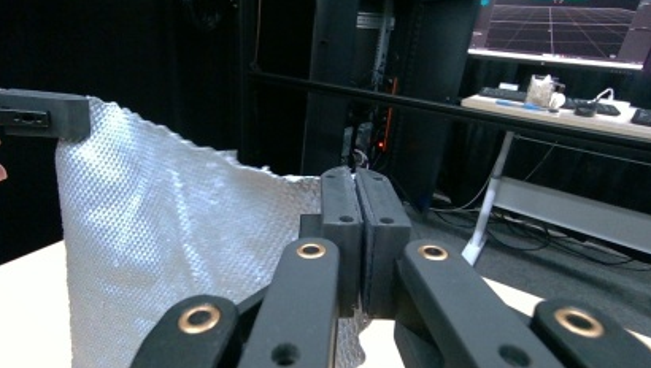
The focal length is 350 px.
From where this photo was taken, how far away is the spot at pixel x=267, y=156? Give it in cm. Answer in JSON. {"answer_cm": 167.3}
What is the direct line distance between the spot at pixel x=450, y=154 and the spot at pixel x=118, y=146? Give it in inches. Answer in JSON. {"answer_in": 77.7}
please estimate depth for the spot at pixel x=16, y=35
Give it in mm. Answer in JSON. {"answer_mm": 819}
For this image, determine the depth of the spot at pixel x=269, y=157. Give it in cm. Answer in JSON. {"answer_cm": 167.0}
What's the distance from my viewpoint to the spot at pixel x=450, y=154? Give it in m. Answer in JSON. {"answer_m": 1.979}
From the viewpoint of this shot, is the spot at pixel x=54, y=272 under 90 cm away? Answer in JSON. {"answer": true}
